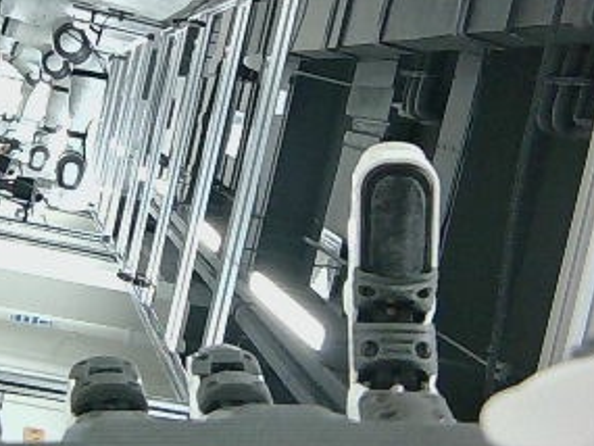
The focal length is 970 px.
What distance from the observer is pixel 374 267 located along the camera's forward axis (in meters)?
0.23

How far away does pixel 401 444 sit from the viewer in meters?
0.17

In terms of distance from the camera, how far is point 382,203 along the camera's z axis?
23.0 cm

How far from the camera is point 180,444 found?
0.538 feet

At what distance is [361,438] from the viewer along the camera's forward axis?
171mm

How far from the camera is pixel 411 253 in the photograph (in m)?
0.23
